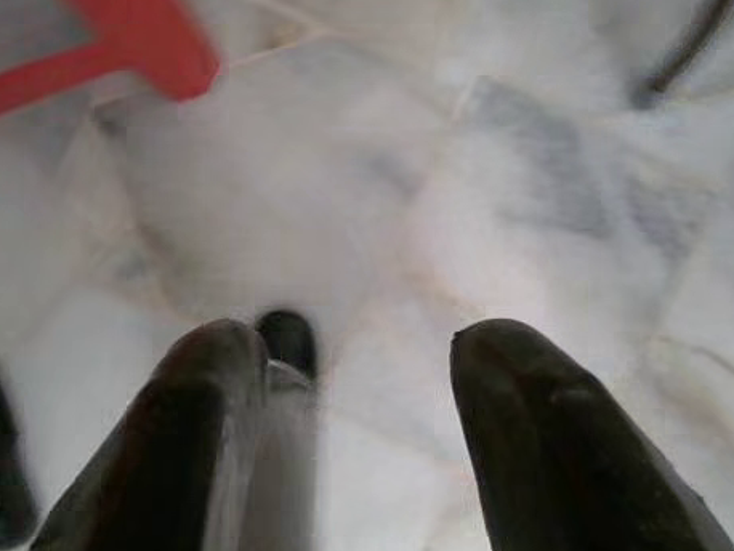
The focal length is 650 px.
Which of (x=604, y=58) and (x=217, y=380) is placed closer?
(x=217, y=380)

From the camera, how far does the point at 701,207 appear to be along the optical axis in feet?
2.171

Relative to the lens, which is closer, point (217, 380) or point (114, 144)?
point (217, 380)

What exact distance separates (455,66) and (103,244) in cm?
38.5

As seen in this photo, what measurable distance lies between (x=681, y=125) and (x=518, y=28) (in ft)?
0.622

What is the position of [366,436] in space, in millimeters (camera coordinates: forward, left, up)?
(633, 2, -159)

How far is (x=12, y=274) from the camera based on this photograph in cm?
60.4

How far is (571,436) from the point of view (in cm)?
6.6

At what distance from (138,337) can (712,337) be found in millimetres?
573

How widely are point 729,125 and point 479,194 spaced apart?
26.0 centimetres

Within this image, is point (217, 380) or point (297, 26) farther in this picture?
point (297, 26)

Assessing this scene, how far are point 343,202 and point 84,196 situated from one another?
0.825ft

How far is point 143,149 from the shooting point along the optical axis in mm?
616

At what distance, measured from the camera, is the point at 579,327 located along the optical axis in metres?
0.652

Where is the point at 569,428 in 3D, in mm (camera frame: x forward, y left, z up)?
(67, -21, -16)

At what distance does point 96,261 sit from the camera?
0.611m

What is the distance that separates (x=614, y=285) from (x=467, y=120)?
0.220m

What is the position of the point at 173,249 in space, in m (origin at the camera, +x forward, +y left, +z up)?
(0.618, 0.188, 0.026)

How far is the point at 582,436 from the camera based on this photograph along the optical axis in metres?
0.066

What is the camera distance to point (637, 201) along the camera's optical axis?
0.656 m

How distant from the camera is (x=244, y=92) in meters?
0.625
